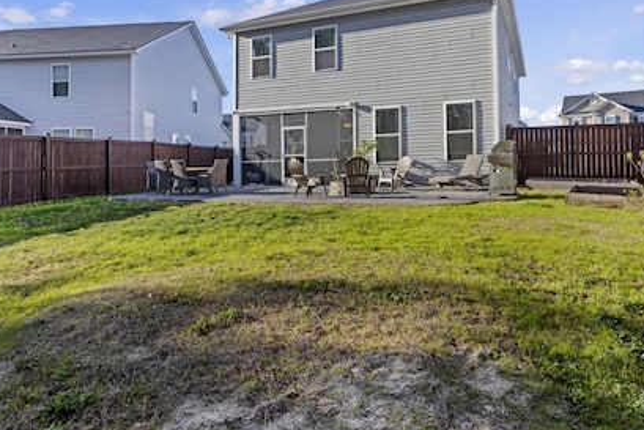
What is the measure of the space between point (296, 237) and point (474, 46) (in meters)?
9.41

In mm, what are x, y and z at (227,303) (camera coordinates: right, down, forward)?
(-692, 635, 3481)

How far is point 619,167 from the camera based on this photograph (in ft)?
41.7

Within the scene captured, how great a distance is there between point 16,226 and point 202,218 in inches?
120

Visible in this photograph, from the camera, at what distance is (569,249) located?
16.2 feet

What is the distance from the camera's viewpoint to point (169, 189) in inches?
511

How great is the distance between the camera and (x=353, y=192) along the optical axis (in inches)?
431

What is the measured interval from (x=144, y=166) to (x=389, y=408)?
15.6 m

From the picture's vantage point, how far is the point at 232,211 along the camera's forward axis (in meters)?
8.44

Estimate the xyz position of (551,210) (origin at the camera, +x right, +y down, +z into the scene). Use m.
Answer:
(3.98, -0.10, 7.97)

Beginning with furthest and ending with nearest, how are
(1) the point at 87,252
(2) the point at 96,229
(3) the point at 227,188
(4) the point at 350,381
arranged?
(3) the point at 227,188
(2) the point at 96,229
(1) the point at 87,252
(4) the point at 350,381

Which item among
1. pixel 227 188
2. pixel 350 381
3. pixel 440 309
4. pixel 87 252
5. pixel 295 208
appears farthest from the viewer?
pixel 227 188

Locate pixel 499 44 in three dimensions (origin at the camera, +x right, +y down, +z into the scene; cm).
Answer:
(499, -478, 1253)

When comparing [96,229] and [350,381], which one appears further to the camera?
[96,229]

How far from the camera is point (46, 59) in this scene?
63.2ft

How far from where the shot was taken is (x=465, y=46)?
1260 cm

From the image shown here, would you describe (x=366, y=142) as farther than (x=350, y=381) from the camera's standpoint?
Yes

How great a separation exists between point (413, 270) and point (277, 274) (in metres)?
1.21

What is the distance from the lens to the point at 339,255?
4794mm

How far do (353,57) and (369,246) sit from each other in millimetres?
10240

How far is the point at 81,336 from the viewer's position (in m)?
3.05

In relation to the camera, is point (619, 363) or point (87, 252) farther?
point (87, 252)

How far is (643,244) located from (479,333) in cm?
345
